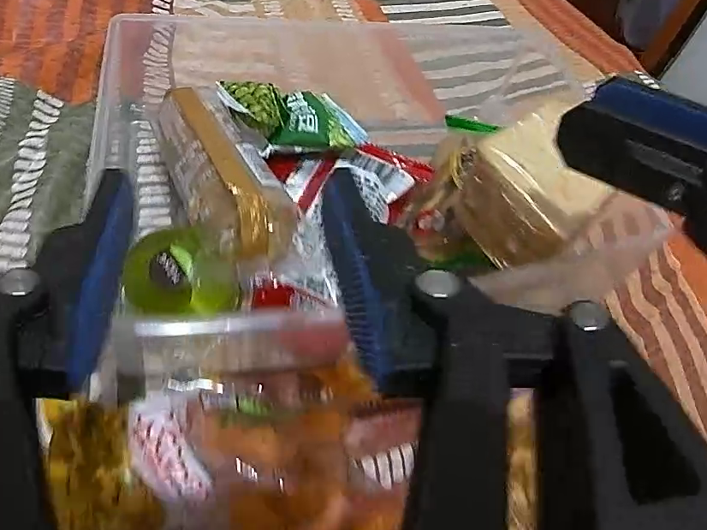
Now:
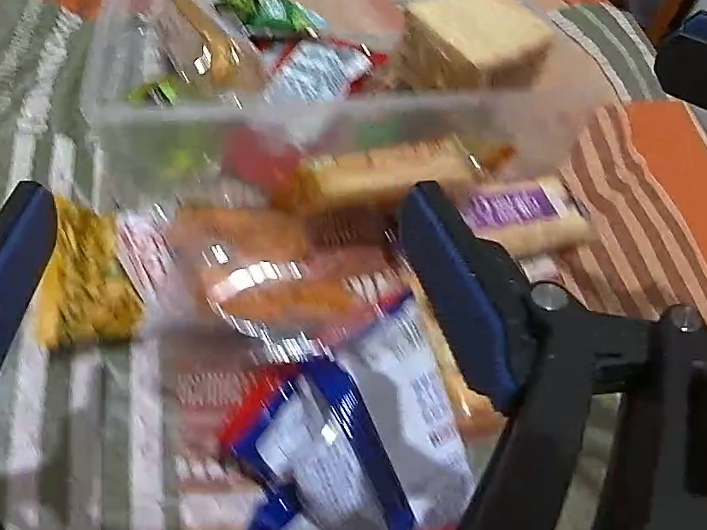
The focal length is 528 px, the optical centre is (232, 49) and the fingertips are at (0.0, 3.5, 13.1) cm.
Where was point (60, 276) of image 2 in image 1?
[68, 491]
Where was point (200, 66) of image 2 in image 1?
[225, 236]
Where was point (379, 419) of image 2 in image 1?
out of view
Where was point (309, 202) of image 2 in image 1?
[355, 394]
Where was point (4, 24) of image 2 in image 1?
out of view
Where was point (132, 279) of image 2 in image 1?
[150, 484]
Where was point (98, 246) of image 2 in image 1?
[110, 453]
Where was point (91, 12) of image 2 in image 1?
[73, 93]
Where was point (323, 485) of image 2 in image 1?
out of view
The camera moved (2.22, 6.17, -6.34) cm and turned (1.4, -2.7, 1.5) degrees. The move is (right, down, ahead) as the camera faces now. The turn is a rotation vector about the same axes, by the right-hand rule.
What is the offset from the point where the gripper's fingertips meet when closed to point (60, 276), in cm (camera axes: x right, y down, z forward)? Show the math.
Match in image 1: (68, 491)
Lens distortion: too large to triangulate
Estimated depth: about 18.5 cm
Right of the camera: about -6.7 cm
Down from the camera: about 8.9 cm
Offset = (right, down, depth) - fingertips = (-6.7, 8.9, 18.5) - (0.0, 3.5, 13.1) = (-6.7, 5.4, 5.4) cm
Between the fingers? no
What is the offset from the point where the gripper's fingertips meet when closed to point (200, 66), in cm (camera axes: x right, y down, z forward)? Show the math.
Match in image 1: (225, 236)
Lens distortion: small
With the camera's turn undone = (225, 236) rotated by (-1.4, 2.7, -1.5) degrees = (255, 251)
Shift in y = 251 - 66 = 185 px
Pixels from centre = 251 - 49 = 202 px
Depth = (focal length * move down - pixels from centre * move ahead) / shift = (528 * 6.17 - 202 * (-6.34)) / 185 = (3257.76 - (-1280.68)) / 185 = 4538.44 / 185 = 24.5 cm
Right of the camera = (x - centre x) * depth / focal length = (200 - 232) * 24.5 / 528 = -1.5 cm
Down from the camera = (y - centre y) * depth / focal length = (66 - 49) * 24.5 / 528 = 0.8 cm
Offset = (right, down, depth) - fingertips = (-1.5, 0.8, 24.5) - (0.0, 3.5, 13.1) = (-1.5, -2.7, 11.4) cm
Between the fingers? no
